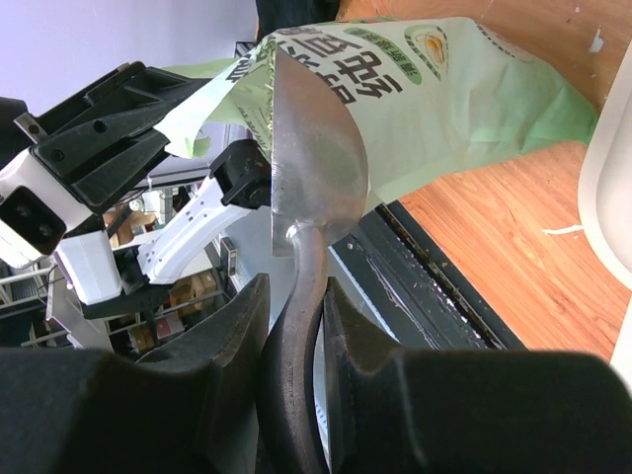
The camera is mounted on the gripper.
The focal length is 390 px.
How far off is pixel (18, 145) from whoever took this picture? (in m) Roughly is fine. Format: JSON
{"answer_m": 0.29}
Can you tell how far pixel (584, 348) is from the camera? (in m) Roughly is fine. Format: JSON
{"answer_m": 0.32}
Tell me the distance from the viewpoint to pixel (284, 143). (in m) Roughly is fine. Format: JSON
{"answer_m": 0.13}
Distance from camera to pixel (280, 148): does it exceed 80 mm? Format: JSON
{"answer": true}
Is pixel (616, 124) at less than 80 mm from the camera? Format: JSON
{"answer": false}
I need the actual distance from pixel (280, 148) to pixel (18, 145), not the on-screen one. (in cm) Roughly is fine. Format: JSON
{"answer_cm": 27}
